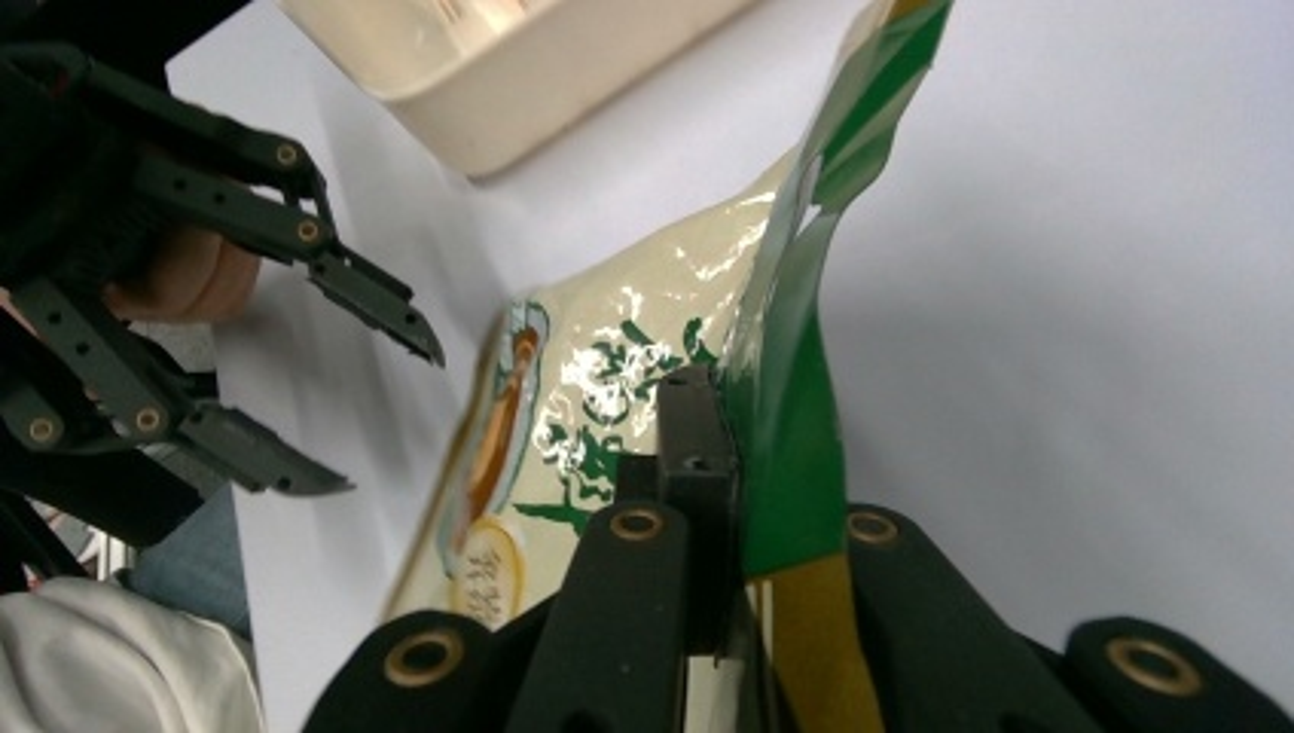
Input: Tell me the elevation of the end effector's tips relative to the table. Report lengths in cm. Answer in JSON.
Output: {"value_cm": 6.2}
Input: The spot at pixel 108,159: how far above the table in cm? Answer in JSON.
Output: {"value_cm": 9.5}
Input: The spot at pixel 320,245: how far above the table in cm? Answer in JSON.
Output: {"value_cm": 6.1}
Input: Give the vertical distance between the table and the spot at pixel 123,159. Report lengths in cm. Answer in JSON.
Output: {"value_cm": 9.2}
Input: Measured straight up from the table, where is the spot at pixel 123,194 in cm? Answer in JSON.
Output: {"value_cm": 8.8}
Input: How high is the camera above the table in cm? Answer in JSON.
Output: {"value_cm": 16.0}
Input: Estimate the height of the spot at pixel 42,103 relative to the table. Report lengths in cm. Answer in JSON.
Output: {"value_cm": 10.8}
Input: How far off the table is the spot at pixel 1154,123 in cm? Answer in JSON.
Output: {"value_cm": 0.0}
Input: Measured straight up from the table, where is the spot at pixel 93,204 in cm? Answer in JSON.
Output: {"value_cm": 9.1}
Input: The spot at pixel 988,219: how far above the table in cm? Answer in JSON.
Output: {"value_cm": 0.0}
